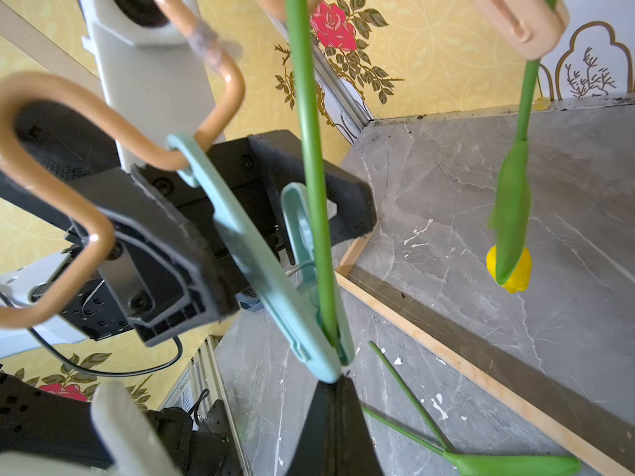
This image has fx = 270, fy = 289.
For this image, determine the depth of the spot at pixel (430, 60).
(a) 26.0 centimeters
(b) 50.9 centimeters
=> b
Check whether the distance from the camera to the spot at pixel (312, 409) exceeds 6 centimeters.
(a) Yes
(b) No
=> a
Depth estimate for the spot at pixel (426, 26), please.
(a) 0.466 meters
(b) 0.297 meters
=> a
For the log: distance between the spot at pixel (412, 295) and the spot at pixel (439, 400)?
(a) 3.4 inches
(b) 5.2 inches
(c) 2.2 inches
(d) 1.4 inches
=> b
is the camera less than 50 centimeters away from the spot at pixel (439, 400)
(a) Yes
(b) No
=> a
